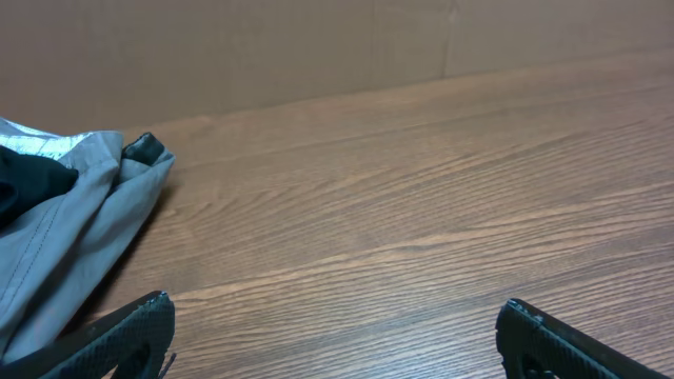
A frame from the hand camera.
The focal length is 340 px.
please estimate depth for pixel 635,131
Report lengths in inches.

about 18.2 in

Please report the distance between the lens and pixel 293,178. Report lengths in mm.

about 419 mm

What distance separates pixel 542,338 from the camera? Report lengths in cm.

about 7.5 cm

